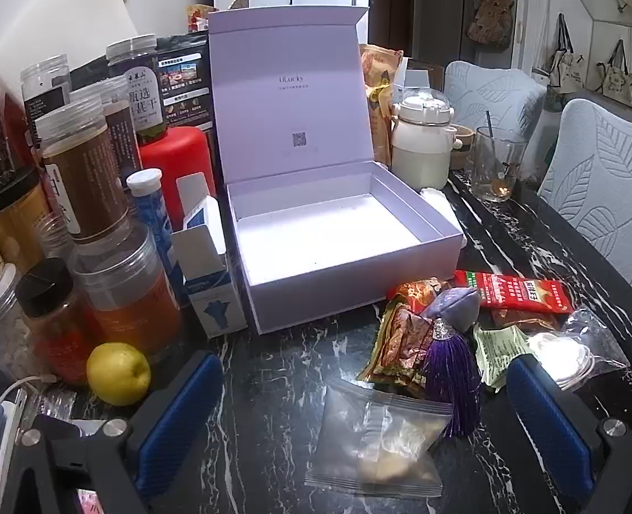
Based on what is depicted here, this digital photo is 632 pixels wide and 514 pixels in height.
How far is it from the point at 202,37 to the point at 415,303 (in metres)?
0.443

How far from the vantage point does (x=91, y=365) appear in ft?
0.749

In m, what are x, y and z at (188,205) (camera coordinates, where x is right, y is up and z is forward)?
(-0.139, 0.054, 0.352)

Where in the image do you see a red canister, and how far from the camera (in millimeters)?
(184, 166), 335 millimeters

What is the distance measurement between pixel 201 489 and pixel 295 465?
73 millimetres

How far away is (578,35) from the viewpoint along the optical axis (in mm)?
1392

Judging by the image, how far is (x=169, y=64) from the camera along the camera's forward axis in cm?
37.8

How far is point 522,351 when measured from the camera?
0.235 metres

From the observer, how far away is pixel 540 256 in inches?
15.19

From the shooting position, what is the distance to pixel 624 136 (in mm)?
382

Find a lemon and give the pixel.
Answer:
[118, 374]

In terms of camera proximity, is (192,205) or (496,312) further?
(192,205)

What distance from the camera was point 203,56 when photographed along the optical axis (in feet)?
1.326

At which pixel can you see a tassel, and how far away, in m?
(453,340), 0.236 m

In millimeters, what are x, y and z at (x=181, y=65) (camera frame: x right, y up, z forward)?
(-190, 254, 389)

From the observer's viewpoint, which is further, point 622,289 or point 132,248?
point 622,289

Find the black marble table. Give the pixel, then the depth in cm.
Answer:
[262, 464], 21.6 cm

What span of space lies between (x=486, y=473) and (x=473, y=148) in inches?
18.94

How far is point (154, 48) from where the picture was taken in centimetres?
28.9

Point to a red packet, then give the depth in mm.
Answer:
(515,293), 324 mm

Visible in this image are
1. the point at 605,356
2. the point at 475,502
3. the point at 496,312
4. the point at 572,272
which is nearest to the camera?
the point at 475,502

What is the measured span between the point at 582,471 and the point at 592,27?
2.702 meters

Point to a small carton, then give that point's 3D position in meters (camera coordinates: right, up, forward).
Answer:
(209,279), at (-0.090, -0.018, 0.279)
